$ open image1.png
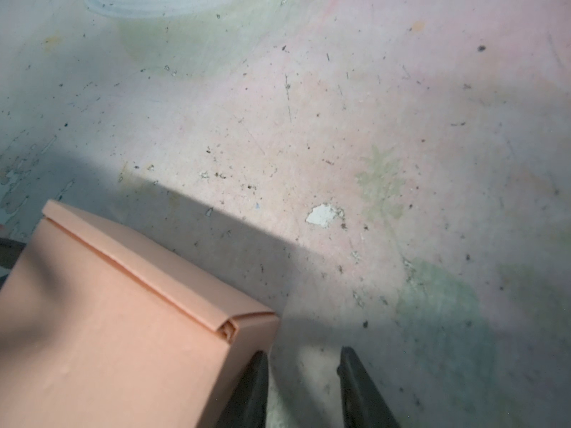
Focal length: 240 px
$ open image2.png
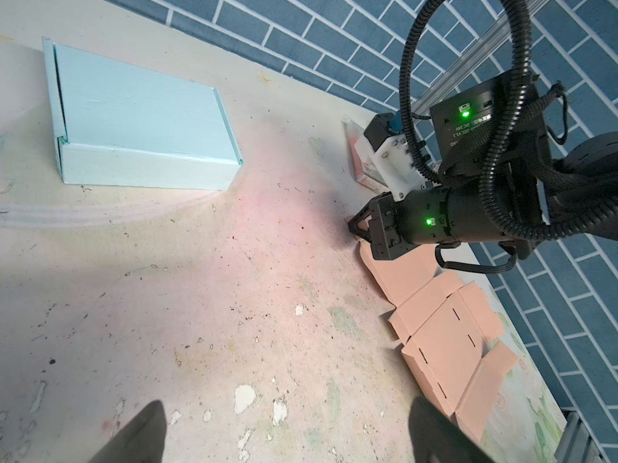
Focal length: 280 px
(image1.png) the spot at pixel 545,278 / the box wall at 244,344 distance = 0.11 metres
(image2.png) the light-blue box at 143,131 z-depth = 0.24 metres
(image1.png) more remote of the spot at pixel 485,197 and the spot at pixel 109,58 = the spot at pixel 109,58
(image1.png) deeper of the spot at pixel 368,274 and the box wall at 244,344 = the spot at pixel 368,274
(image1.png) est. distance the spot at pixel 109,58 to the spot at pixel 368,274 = 0.24 metres
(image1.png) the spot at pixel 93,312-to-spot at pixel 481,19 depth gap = 0.03 metres
